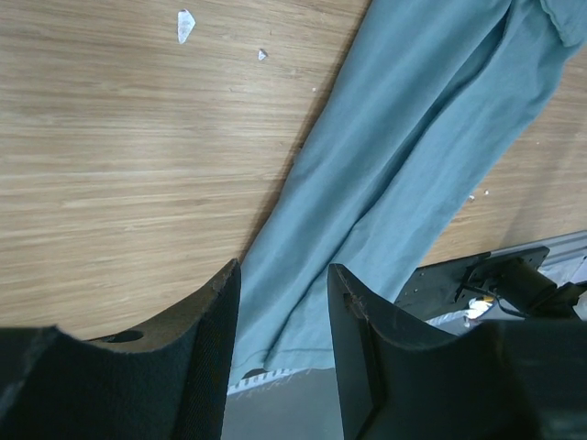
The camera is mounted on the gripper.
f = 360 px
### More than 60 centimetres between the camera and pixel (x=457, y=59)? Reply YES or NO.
NO.

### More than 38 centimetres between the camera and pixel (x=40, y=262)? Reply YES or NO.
NO.

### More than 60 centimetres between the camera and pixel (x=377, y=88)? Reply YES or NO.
NO.

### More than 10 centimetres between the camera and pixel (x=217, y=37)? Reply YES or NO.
YES.

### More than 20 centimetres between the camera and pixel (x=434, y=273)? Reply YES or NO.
YES.

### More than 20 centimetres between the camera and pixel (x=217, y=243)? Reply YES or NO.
YES.

